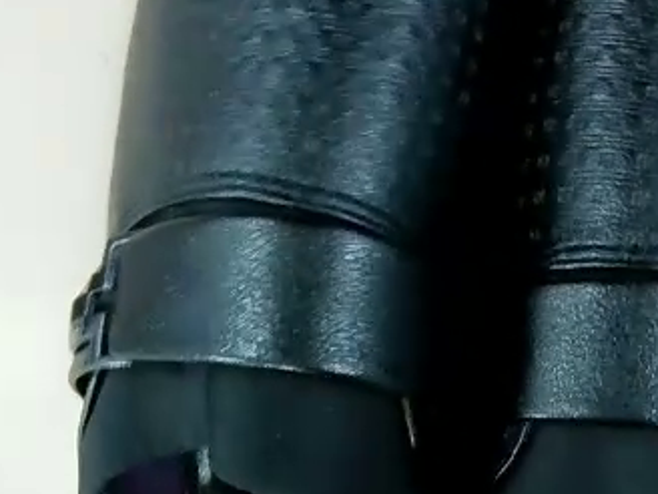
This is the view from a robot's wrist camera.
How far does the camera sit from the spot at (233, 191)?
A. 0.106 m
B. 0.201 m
A. 0.106 m

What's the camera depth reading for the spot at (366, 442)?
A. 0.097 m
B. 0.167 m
A. 0.097 m

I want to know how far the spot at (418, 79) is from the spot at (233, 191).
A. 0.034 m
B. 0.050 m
A. 0.034 m

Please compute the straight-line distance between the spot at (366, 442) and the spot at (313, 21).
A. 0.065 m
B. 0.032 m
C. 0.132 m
A. 0.065 m

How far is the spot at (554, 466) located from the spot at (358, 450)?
0.027 m.

